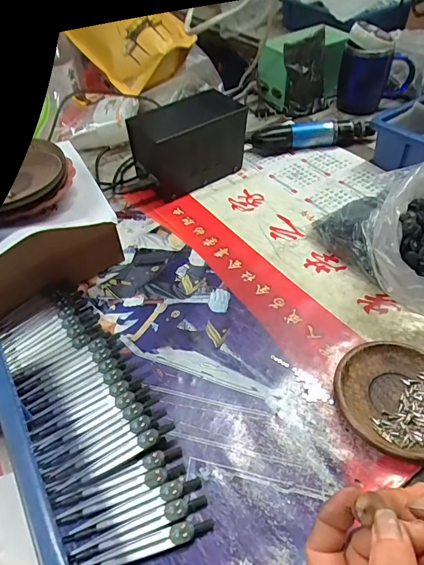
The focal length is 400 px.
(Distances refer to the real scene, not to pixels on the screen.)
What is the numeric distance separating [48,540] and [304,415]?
0.740ft

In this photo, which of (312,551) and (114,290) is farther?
(114,290)

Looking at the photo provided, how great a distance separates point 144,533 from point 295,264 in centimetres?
33.0

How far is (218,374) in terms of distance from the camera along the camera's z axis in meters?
0.408

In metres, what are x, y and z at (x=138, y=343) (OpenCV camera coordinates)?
(-0.081, 0.067, 0.438)

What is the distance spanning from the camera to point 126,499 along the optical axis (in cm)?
32.9

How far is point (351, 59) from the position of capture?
2.242 ft

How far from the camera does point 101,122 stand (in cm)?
64.9

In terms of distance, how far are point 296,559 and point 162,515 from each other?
10.6 cm

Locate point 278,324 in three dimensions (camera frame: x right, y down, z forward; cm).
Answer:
(7.5, 4.7, 44.7)

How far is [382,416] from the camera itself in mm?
359

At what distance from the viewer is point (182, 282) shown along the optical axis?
19.43 inches

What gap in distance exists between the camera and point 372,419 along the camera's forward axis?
357 mm

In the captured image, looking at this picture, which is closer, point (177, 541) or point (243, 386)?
point (177, 541)

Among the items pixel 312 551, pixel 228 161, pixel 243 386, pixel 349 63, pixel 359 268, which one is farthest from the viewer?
pixel 349 63

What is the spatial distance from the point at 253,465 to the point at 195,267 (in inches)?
9.70

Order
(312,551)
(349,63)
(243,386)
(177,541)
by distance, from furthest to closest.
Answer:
1. (349,63)
2. (243,386)
3. (177,541)
4. (312,551)

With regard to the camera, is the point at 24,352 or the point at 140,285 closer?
the point at 24,352

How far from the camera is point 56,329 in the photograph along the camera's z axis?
43.8 cm

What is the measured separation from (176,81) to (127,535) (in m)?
0.738

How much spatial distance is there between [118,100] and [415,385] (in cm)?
61.4

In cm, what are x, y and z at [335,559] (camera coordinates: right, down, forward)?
(7.0, 15.6, 22.5)

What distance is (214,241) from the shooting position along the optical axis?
21.28 inches
